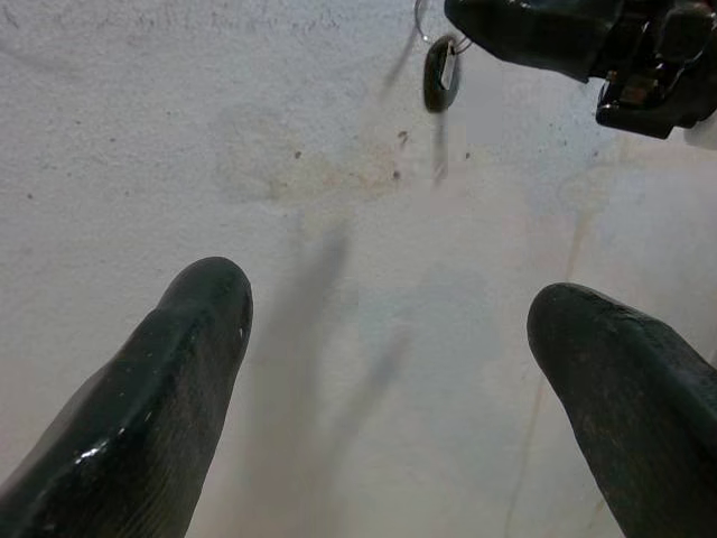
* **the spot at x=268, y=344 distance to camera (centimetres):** 32.4
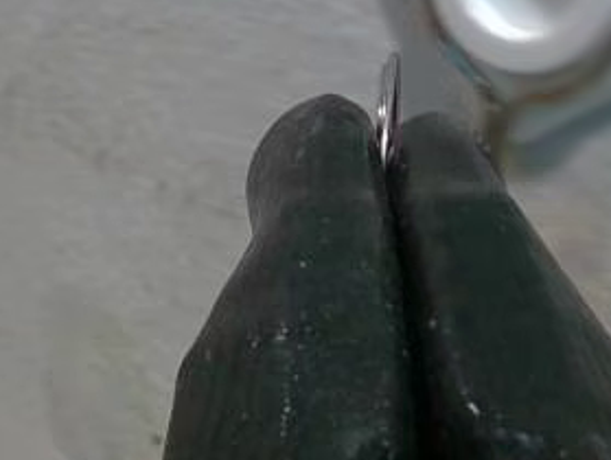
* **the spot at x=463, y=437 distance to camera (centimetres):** 5.9
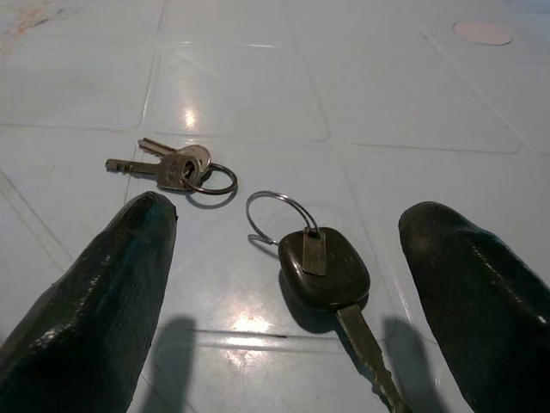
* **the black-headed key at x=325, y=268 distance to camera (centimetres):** 13.3
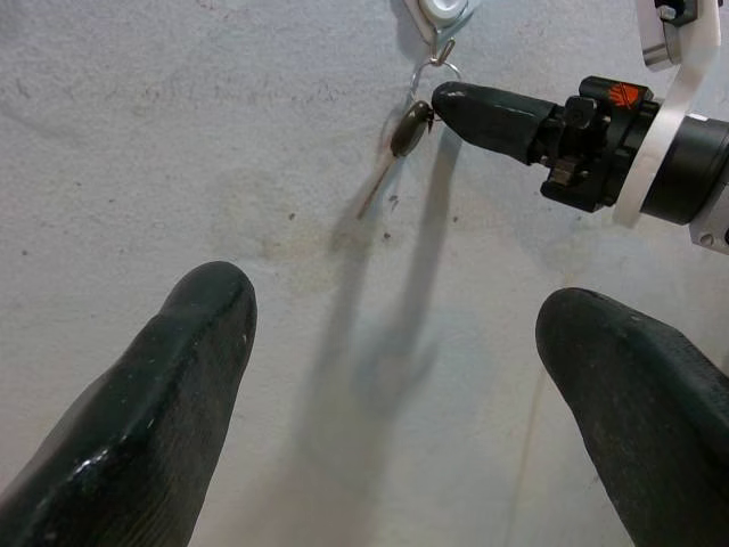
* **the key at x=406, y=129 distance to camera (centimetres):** 27.4
